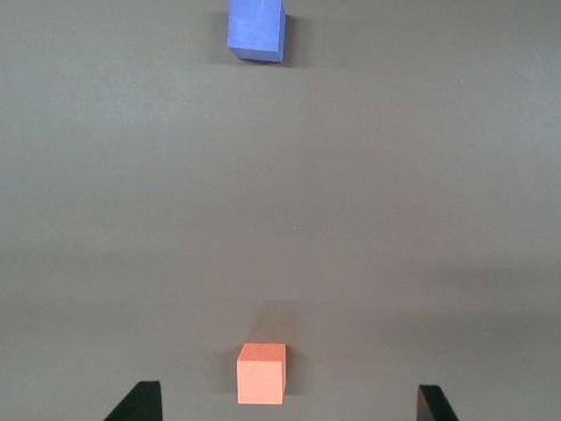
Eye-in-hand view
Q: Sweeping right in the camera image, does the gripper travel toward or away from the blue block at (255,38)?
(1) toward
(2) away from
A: (2)
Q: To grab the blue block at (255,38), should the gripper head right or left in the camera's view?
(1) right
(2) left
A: (2)
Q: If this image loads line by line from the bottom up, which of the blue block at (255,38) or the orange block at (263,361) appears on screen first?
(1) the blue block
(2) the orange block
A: (2)
